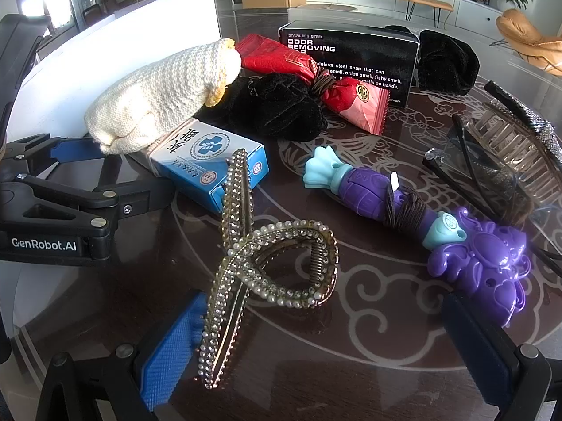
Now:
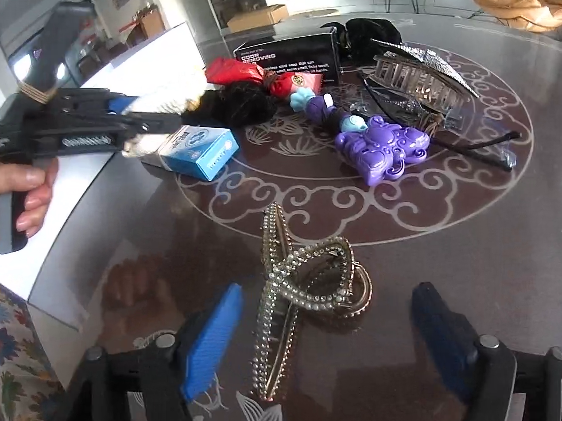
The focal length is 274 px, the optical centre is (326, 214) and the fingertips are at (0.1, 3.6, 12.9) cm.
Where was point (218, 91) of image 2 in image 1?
[248, 80]
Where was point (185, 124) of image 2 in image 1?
[193, 117]
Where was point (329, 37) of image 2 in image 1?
[413, 47]
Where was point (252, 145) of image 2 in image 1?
[288, 172]
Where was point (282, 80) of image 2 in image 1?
[342, 87]
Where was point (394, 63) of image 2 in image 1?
[504, 121]
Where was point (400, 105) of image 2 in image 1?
[487, 171]
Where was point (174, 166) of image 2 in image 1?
[167, 175]
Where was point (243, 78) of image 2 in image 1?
[289, 72]
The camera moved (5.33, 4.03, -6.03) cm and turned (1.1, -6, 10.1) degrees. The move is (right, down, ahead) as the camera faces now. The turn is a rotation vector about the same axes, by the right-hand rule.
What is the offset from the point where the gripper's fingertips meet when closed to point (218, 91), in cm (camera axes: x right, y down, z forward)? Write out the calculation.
In image 1: (248, 80)
Lens distortion: too large to triangulate
Depth by eye ≈ 21.6 cm
Right of the camera ≈ -9.8 cm
Down from the camera ≈ -11.2 cm
From the fingertips = (right, down, depth) − fingertips = (-9.8, -11.2, 21.6) − (0.1, 3.6, 12.9) = (-9.9, -14.8, 8.7) cm
Would the fingertips close on that exact spot? no
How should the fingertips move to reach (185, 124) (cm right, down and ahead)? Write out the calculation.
In image 1: (193, 117)
Lens distortion: too large to triangulate
Depth by eye ≈ 22.8 cm
Right of the camera ≈ -13.6 cm
Down from the camera ≈ -8.7 cm
From the fingertips = (right, down, depth) − fingertips = (-13.6, -8.7, 22.8) − (0.1, 3.6, 12.9) = (-13.7, -12.3, 9.9) cm
Would the fingertips close on that exact spot? no
